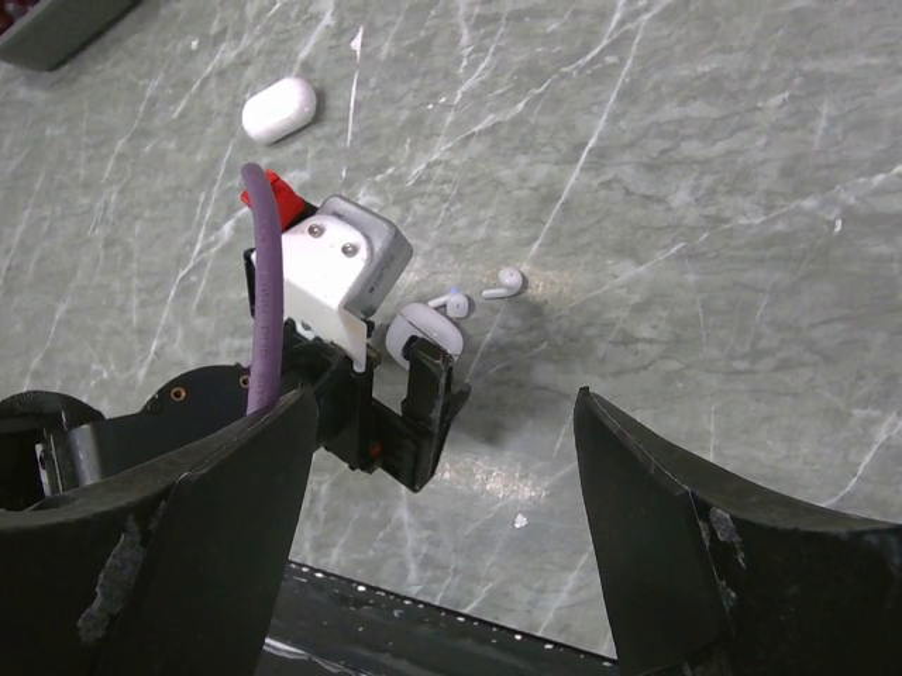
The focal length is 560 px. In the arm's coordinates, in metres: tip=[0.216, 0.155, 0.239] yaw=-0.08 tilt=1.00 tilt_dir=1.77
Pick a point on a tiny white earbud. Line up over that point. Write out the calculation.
Tiny white earbud: pixel (458, 303)
Spot straight below the gripper: (593, 386)
Offset right in the image ≈ -0.090 m
Offset up in the image ≈ 0.056 m
Image right, in the arm's axes = (cos(yaw), sin(yaw)) = (cos(-0.08), sin(-0.08)) = (0.997, -0.080)
Image up, in the arm's axes = (-sin(yaw), cos(yaw)) = (0.080, 0.997)
Move = offset right · image right + offset up · image up = -0.090 · (0.997, -0.080) + 0.056 · (0.080, 0.997) = (-0.085, 0.063) m
Goal = tip + move = (0.216, 0.155) + (-0.085, 0.063) = (0.131, 0.218) m
Distance to move = √((-0.085)² + 0.063²) = 0.106 m
Lined up before the move (within 0.02 m)? 0.106 ≥ 0.02, so no
